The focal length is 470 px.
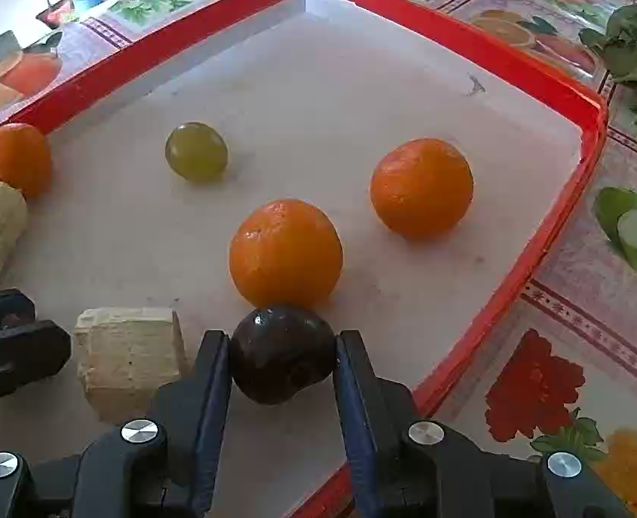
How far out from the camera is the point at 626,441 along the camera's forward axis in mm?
125

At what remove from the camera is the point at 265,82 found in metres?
0.222

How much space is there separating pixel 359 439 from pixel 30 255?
0.152 metres

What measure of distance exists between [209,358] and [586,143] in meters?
0.175

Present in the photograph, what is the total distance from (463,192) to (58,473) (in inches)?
5.50

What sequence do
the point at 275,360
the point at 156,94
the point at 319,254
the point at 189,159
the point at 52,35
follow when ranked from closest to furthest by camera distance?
the point at 275,360 < the point at 319,254 < the point at 189,159 < the point at 156,94 < the point at 52,35

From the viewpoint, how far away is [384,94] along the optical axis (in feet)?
0.709

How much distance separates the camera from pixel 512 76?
0.665 ft

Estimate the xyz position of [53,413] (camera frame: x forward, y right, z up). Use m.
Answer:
(0.129, -0.086, -0.053)

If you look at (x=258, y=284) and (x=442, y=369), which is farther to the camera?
(x=258, y=284)

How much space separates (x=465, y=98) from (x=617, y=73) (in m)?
0.121

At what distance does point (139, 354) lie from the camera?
0.361 feet

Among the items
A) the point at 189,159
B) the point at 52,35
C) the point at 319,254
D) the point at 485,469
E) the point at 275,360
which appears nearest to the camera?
the point at 485,469

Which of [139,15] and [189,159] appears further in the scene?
[139,15]

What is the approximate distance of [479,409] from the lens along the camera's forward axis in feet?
0.445

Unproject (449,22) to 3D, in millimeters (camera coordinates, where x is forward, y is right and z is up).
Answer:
(210, 70, 119)

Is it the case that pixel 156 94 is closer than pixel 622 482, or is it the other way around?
pixel 622 482

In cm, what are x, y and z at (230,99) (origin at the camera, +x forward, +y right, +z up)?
(21.4, -4.2, 7.8)

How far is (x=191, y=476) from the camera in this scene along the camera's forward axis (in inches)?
2.84

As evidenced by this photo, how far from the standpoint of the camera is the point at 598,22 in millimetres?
281

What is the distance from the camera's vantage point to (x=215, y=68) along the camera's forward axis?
22.9 cm

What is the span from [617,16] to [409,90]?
0.212 meters

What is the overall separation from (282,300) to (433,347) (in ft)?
0.170
